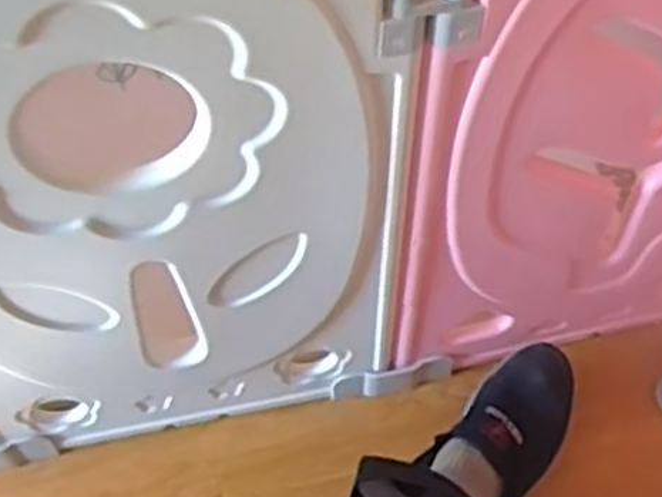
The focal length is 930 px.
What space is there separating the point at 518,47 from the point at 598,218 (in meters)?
0.26

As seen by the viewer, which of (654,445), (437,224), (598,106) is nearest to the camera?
(598,106)

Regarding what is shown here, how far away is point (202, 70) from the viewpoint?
0.56 metres

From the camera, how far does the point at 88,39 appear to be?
527mm

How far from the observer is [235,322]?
0.80 m

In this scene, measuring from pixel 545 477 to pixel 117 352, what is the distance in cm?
42.7

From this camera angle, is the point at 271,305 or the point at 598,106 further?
the point at 271,305

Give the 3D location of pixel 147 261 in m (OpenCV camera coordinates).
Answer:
(-0.137, 0.010, 0.699)

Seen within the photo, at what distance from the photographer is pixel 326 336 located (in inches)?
33.74

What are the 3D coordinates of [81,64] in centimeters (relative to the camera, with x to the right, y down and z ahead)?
(-14.4, -10.6, 54.1)

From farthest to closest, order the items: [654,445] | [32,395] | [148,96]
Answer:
[654,445] → [32,395] → [148,96]

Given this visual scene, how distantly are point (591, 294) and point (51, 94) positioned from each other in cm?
56.7

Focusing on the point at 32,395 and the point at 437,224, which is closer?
the point at 437,224

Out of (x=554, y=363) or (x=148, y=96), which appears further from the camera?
(x=554, y=363)

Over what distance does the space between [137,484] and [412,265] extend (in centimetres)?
35.3

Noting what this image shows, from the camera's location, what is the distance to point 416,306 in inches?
33.58

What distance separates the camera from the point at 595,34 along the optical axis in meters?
0.62

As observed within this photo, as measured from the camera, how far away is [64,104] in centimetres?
56.1

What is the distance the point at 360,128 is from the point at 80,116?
183mm

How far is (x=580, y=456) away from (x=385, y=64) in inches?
20.03

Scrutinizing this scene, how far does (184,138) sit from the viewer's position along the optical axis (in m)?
0.62

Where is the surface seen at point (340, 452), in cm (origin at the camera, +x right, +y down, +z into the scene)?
(1.0, 20.1, 92.1)

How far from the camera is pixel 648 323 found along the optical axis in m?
0.99
